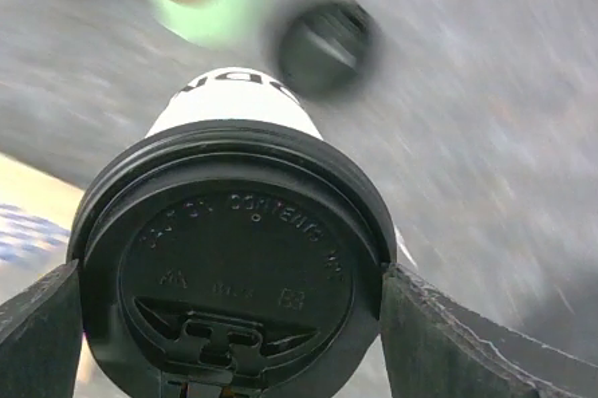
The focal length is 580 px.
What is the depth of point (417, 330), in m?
0.114
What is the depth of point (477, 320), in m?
0.102
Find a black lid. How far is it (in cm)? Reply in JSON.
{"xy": [326, 38], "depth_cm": 51.6}
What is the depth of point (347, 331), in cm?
15.1
